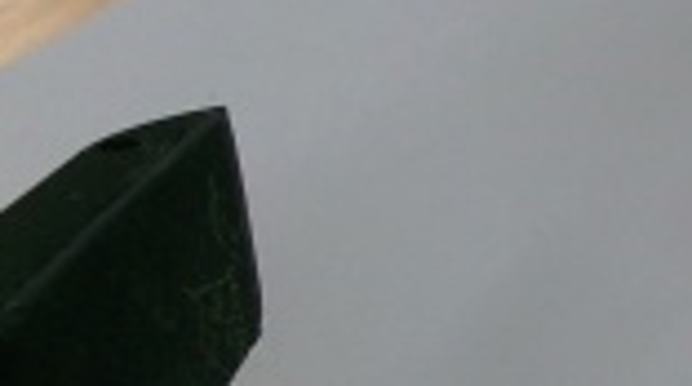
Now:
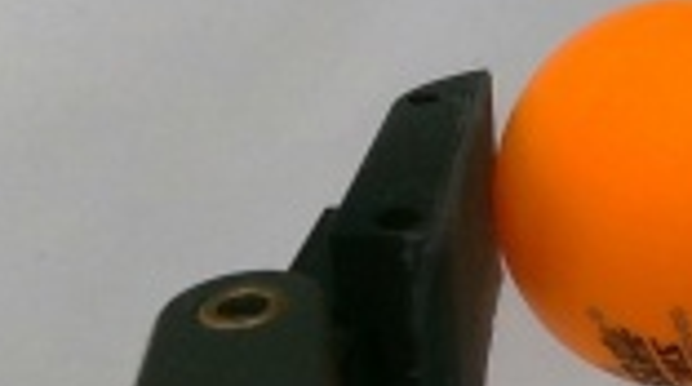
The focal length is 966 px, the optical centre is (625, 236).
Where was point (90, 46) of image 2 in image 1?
[537, 76]
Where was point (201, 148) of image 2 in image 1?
[596, 136]
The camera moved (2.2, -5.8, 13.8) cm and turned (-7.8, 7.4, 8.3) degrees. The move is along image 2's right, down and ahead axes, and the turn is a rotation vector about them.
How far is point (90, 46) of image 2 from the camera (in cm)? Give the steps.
In image 1: (537, 76)
Lens distortion: small
With the camera's turn undone = (537, 76) rotated by (7.8, -7.4, -8.3) degrees = (371, -43)
Parallax in x = 371 - 90 = 281 px
Pixels from centre = 371 - 625 = -254 px
Depth = (focal length * move right - pixels from centre * move ahead) / parallax = (966 * 2.2 - (-254) * 13.8) / 281 = (2125.2 - (-3505.2)) / 281 = 5630.4 / 281 = 20.0 cm
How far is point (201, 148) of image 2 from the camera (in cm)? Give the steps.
In image 1: (596, 136)
Lens distortion: small
With the camera's turn undone = (596, 136) rotated by (7.8, -7.4, -8.3) degrees = (443, 13)
Parallax in x = 443 - 201 = 242 px
Pixels from centre = 443 - 625 = -182 px
Depth = (focal length * move right - pixels from centre * move ahead) / parallax = (966 * 2.2 - (-182) * 13.8) / 242 = (2125.2 - (-2511.6)) / 242 = 4636.8 / 242 = 19.2 cm
